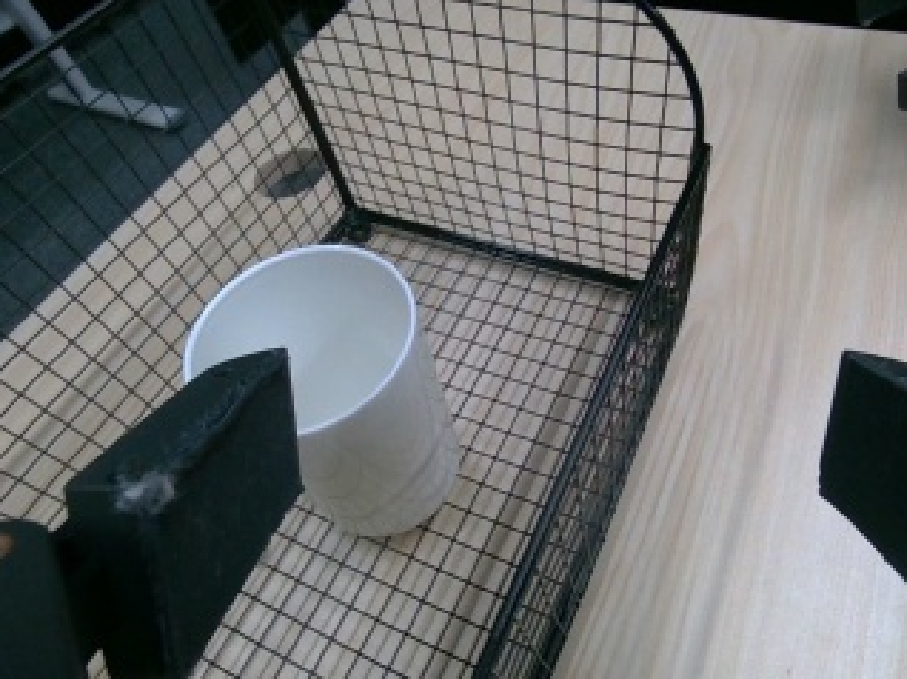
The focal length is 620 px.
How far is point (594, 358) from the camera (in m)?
0.298
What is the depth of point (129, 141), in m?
1.672
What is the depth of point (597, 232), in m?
0.349
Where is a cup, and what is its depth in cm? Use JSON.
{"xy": [320, 303], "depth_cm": 22.7}
